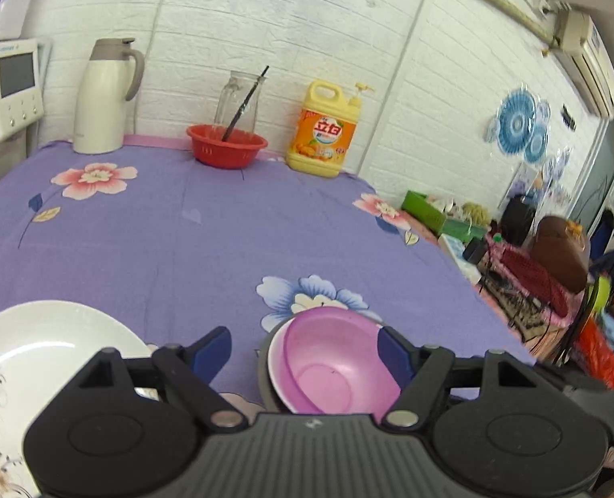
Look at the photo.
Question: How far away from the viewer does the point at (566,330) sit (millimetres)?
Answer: 750 mm

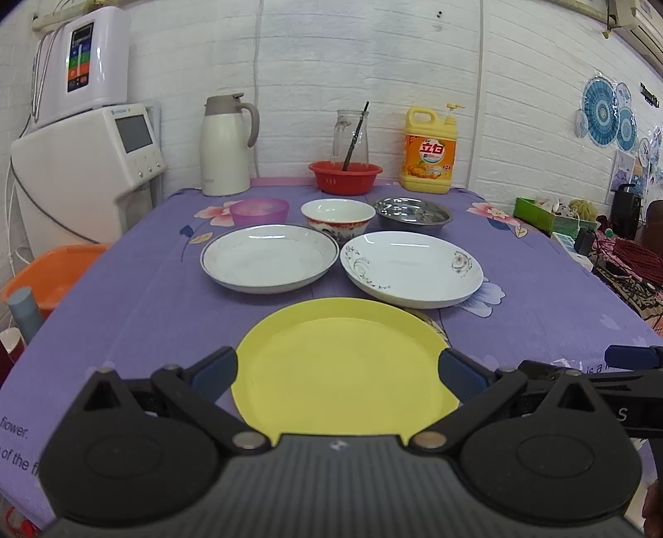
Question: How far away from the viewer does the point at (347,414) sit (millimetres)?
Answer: 213 mm

